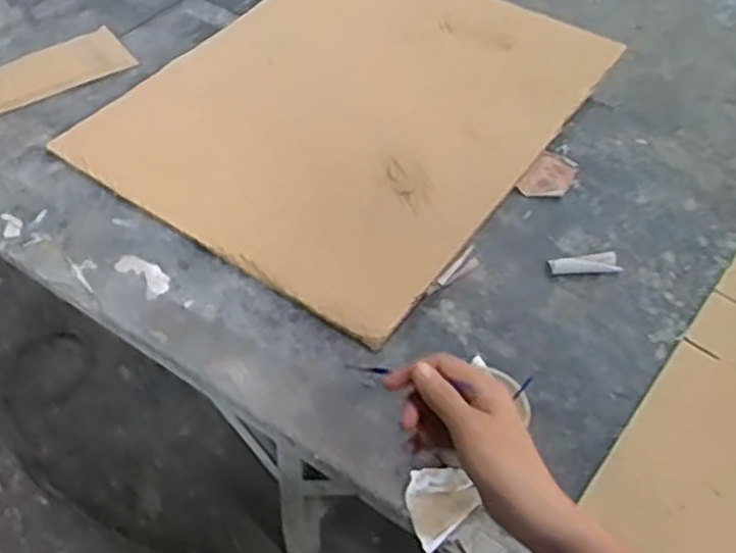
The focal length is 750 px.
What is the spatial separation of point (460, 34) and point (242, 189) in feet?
2.118

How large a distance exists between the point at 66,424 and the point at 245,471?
0.441 meters

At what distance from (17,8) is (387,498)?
4.424 ft

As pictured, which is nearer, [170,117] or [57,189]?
[57,189]

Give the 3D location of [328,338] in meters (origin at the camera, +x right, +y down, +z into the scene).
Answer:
(-0.059, 0.093, 1.123)

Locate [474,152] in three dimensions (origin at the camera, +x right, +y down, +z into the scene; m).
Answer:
(0.195, -0.227, 1.367)

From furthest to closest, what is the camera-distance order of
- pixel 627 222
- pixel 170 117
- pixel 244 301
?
pixel 170 117 → pixel 627 222 → pixel 244 301

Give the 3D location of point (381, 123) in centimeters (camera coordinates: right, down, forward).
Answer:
(2.6, -29.2, 143.3)

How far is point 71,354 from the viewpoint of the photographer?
1.816 m

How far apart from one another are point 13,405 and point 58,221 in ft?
2.195

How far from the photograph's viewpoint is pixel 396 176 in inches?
53.04

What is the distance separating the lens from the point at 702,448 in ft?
3.329

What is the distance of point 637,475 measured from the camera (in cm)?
98.3

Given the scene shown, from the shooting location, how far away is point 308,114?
4.901 feet

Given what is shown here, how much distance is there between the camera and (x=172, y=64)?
1.514 m

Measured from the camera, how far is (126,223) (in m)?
1.253

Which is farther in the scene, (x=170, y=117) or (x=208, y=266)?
(x=170, y=117)

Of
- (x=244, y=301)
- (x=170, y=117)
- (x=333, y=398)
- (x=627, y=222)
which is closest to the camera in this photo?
(x=333, y=398)

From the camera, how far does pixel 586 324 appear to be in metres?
1.151

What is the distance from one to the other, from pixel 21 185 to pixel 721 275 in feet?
3.909

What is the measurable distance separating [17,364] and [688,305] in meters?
1.499

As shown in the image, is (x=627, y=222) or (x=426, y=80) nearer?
(x=627, y=222)

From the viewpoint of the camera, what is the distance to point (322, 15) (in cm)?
167.1
